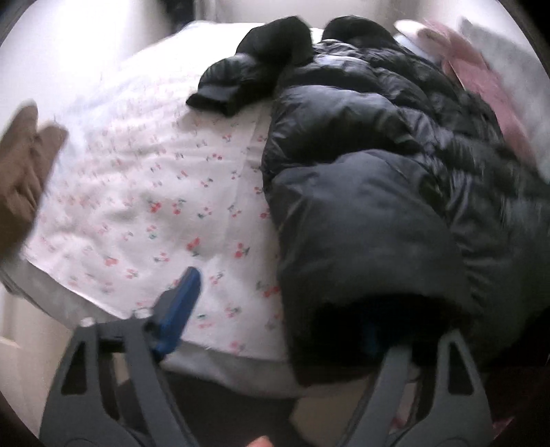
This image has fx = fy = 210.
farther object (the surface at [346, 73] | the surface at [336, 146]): surface at [346, 73]
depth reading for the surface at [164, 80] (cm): 37.5
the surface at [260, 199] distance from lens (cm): 21.9
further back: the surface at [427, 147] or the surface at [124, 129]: surface at [124, 129]
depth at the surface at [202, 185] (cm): 22.6
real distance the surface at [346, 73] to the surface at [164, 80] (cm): 39.9
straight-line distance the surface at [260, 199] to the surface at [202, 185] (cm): 6.7
